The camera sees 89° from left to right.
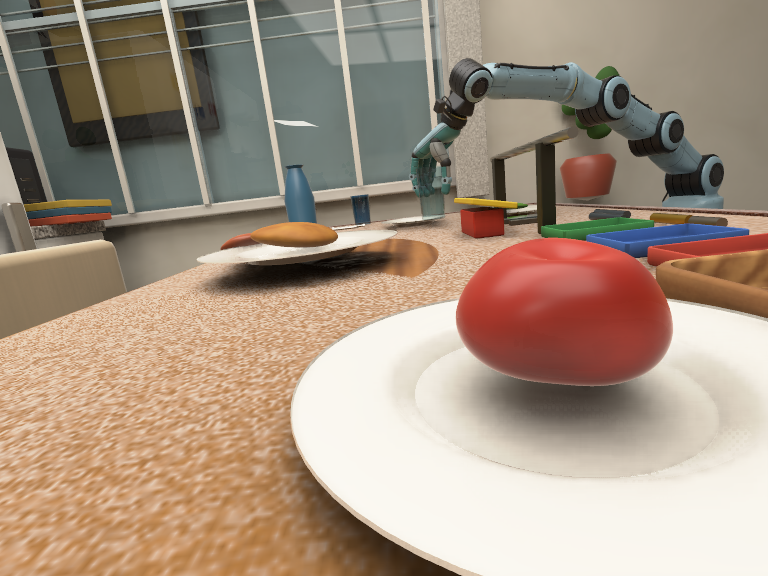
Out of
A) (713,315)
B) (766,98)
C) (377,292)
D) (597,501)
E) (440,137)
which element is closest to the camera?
(597,501)

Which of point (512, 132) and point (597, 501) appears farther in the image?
point (512, 132)

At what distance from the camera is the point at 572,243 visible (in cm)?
16.7

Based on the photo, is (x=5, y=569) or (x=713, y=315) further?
(x=713, y=315)

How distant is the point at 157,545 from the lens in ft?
0.392

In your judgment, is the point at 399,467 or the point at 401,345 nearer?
the point at 399,467

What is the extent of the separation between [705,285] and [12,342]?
22.12 inches

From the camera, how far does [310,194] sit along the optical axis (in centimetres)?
143.0

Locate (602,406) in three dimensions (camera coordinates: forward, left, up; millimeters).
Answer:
(155, -86, -47)

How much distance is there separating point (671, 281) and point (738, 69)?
83.08 inches

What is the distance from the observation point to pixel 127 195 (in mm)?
1684

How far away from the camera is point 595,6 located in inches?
62.61

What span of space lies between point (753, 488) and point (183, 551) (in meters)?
0.153

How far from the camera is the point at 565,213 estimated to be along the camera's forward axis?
1006mm

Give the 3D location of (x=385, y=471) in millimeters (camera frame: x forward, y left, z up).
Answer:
(115, 0, -54)

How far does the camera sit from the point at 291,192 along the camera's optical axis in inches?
55.28

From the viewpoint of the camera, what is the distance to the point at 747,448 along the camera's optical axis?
0.111 m

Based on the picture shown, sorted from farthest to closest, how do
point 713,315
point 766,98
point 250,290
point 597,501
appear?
1. point 766,98
2. point 250,290
3. point 713,315
4. point 597,501

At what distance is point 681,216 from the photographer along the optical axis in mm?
599

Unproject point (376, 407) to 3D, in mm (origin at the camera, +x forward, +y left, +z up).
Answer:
(153, 3, -47)

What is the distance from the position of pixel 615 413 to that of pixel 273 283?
44.4 cm

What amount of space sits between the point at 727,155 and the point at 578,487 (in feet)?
7.413

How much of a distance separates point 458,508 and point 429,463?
0.020 metres
